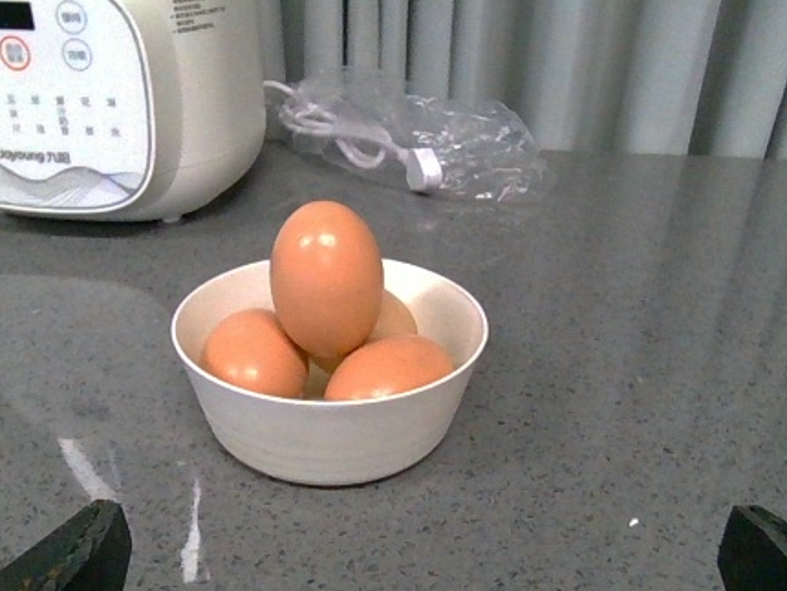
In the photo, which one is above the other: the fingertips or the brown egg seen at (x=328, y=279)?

the brown egg seen at (x=328, y=279)

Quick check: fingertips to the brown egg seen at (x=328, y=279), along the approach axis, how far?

15.9 centimetres

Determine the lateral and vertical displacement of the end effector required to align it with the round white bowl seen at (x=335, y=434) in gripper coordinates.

left by 1.4 centimetres; down by 7.2 centimetres

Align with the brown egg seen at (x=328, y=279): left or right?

left

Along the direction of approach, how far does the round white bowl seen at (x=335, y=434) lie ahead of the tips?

12.1 centimetres

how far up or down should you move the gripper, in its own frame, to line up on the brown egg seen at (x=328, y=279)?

down by 3.3 centimetres

